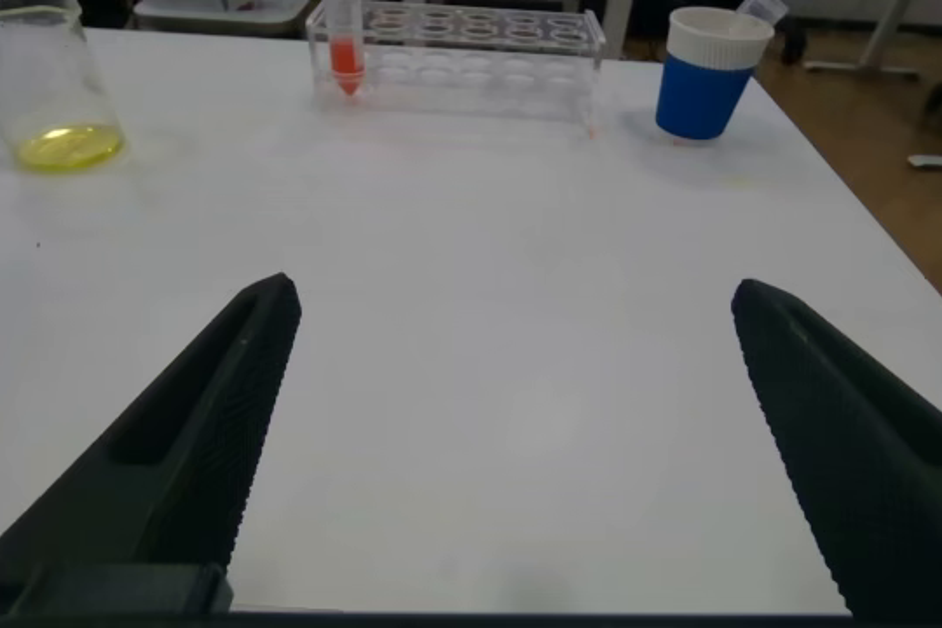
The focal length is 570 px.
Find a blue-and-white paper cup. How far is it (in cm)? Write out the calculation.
Pixel: (719, 37)
Edges: (663, 68), (747, 80)
Size in pixels = sqrt((747 - 663)^2 + (80 - 68)^2) = 85 px
True size ≈ 6.5 cm
Depth = focal length * true size / size in pixels = 570 * 6.5 / 85 = 43.6 cm
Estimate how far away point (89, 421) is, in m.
0.262
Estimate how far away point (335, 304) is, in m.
0.326
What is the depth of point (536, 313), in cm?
32.9
